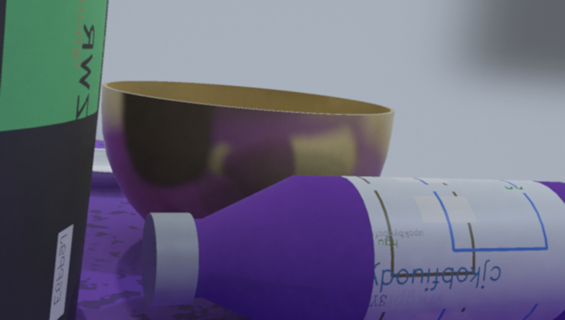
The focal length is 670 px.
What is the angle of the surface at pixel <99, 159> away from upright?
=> around 50°
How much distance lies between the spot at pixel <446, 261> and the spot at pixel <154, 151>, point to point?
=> around 12.2 cm
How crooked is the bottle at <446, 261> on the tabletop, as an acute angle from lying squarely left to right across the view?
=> around 20°
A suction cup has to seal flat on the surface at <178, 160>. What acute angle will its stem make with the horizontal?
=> around 12°
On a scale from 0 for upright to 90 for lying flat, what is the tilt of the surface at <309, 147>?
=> around 5°
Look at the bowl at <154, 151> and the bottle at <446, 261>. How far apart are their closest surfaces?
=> around 1.1 cm
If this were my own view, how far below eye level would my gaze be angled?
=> around 9°
